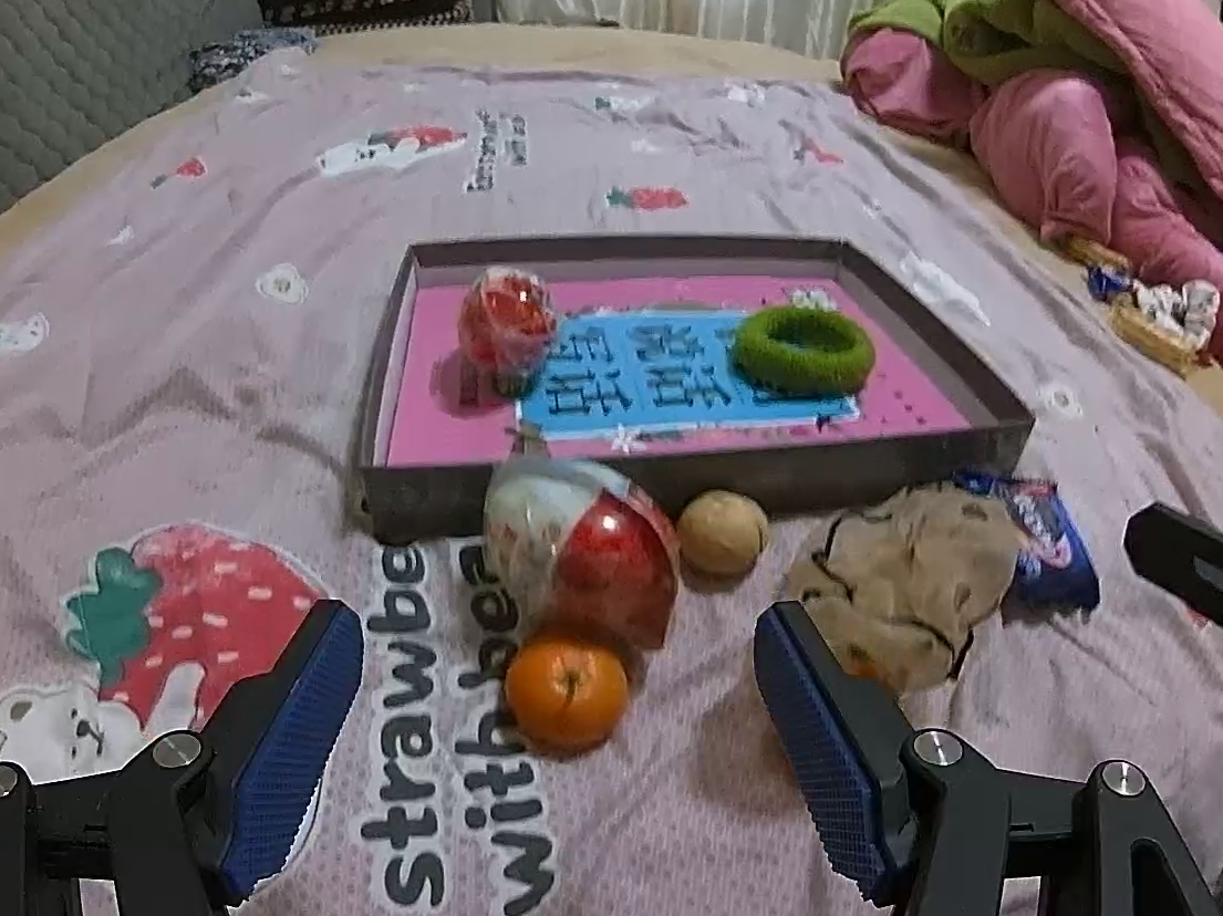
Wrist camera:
Query: Starting at the orange @ [566, 693] in the picture, would you move down or up to reach the shallow tray @ [688, 480]?
A: down
B: up
Result: B
Query: If the shallow tray @ [688, 480] stays put, which way does the crumpled beige cloth @ [905, 579] go to reach it, right or left?
A: left
B: right
Result: A
Query: I need the orange @ [566, 693] at the crumpled beige cloth @ [905, 579]. Do I move it left or right in the picture?
A: left
B: right
Result: B
Query: Does the walnut @ [722, 532] span more than 50 mm in width?
A: No
B: Yes
Result: A
Query: If the orange @ [566, 693] were slid to the walnut @ [722, 532], which way would it move in the image, down or up?
A: down
B: up
Result: B
Query: If the robot picked up the crumpled beige cloth @ [905, 579] and set it down at the shallow tray @ [688, 480], would the object move farther from the camera or closer to the camera?
A: closer
B: farther
Result: B
